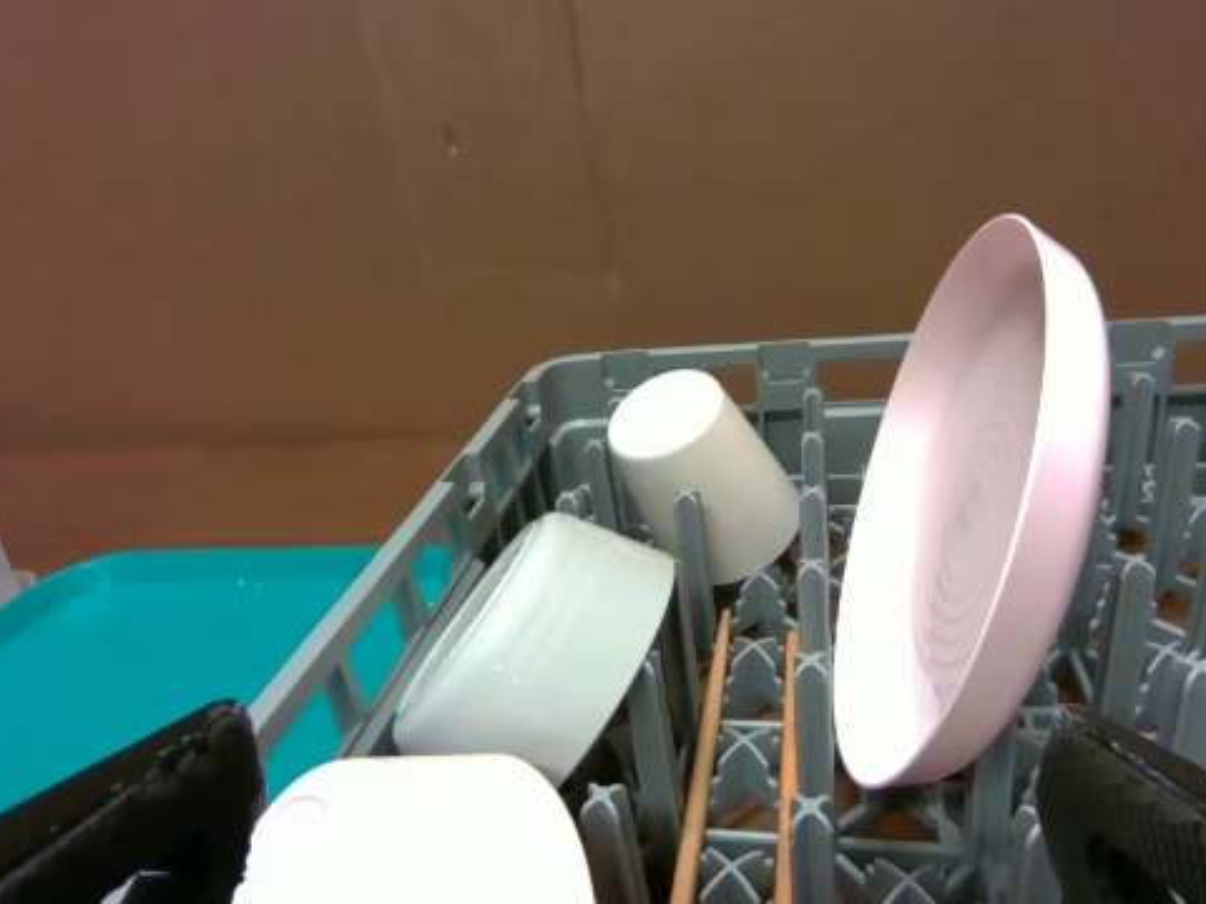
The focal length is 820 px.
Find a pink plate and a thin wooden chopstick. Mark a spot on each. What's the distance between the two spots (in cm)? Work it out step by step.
Pink plate: pixel (981, 498), depth ≈ 27.6 cm
Thin wooden chopstick: pixel (689, 819), depth ≈ 27.5 cm
Offset in the image plane ≈ 14.7 cm
Depth offset = 27.6 - 27.5 = 0.1 cm
Straight-line distance = √(offset in the image plane² + depth offset²) = √(14.7² + 0.1²) = 14.7 cm
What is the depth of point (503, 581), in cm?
25.7
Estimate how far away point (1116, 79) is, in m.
0.497
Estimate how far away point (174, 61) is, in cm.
59.7
